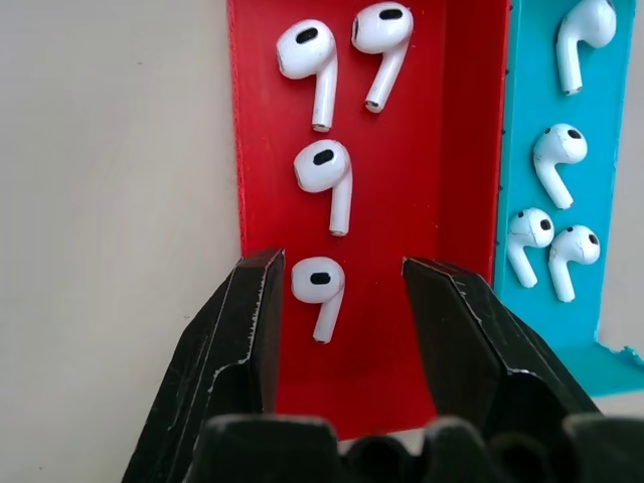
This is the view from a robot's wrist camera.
The depth of the teal tray at x=524, y=152 is 13.6 cm.
The depth at pixel x=246, y=293 is 7.3 cm.
From the lens, the earbuds at x=319, y=288 are about 12.3 cm away.
Looking at pixel x=41, y=17 and pixel x=586, y=134, what sits nearer the lens is pixel x=41, y=17.
The 3D distance between pixel x=586, y=82 and pixel x=41, y=17 comes to 16.9 cm.
From the lens, pixel x=265, y=151 is about 11.9 cm away.
For pixel x=586, y=82 versus pixel x=85, y=67, the deeper object is pixel x=586, y=82.
